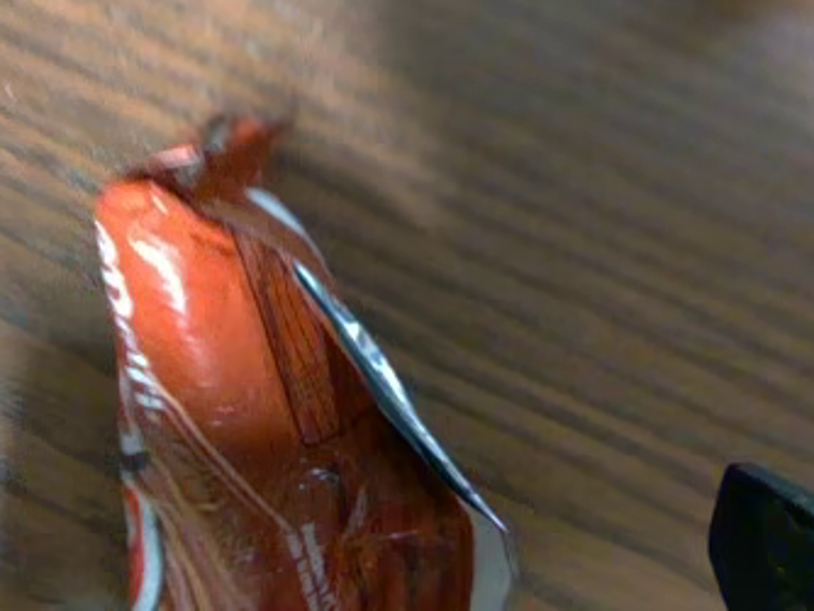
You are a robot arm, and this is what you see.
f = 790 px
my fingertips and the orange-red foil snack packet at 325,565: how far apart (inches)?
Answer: Roughly 0.2 in.
